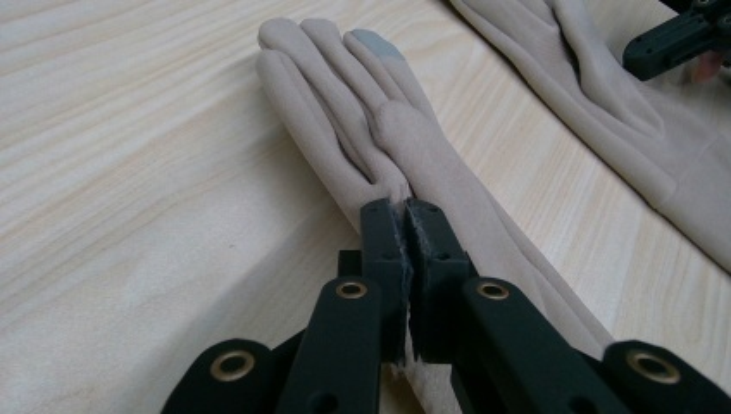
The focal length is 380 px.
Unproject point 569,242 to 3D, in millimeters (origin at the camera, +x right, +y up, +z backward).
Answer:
(95, -16, -173)

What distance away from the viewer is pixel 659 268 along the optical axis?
0.591 ft

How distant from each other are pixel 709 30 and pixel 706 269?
0.443 ft

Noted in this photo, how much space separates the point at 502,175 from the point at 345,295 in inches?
5.32

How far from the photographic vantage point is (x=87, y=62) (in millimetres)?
147

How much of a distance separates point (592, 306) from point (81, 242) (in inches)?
7.65

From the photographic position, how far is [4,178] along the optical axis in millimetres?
120

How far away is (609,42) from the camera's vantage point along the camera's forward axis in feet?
0.90

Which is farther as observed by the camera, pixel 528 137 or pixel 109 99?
pixel 528 137

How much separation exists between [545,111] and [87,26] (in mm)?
228

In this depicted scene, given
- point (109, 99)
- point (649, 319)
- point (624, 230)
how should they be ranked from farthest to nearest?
point (624, 230)
point (649, 319)
point (109, 99)

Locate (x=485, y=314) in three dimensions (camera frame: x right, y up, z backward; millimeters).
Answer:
(20, -18, -64)

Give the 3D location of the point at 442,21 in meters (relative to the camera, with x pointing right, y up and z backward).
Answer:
(0.047, 0.114, -0.229)

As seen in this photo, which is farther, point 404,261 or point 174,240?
point 174,240

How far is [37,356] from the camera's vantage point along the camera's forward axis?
0.10 metres

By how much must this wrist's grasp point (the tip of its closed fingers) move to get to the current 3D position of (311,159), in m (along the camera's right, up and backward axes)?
(-0.027, 0.023, -0.007)

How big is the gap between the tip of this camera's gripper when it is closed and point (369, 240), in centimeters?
3.0

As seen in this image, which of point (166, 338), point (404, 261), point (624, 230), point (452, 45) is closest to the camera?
point (404, 261)

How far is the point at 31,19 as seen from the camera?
149 mm

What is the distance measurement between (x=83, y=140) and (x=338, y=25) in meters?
0.13

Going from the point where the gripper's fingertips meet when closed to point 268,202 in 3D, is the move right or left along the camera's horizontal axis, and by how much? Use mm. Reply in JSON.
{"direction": "left", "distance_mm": 46}

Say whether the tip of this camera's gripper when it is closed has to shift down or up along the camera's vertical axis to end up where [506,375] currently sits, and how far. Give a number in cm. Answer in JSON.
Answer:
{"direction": "down", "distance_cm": 1.7}

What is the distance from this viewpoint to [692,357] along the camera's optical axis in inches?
6.33

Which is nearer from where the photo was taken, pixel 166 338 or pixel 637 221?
pixel 166 338

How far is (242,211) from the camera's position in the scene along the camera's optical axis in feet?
0.45

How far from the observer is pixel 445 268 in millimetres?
76
